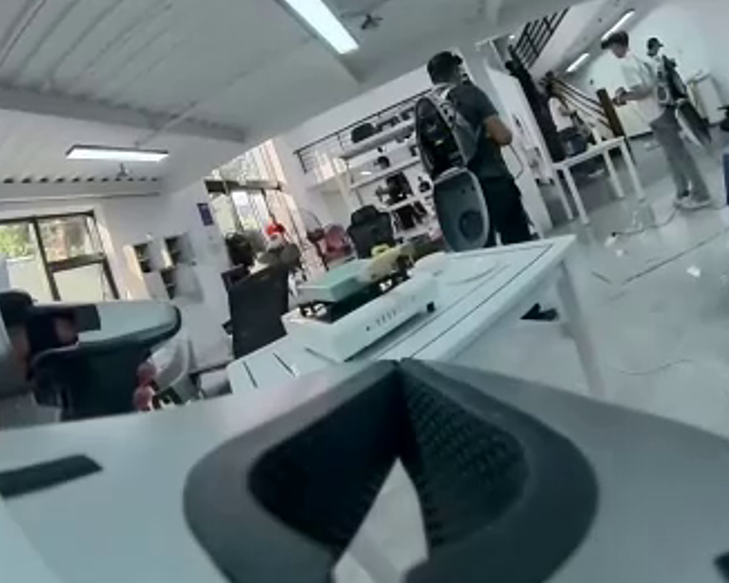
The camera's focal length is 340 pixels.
Give the pixel coordinates of any table.
column 466, row 295
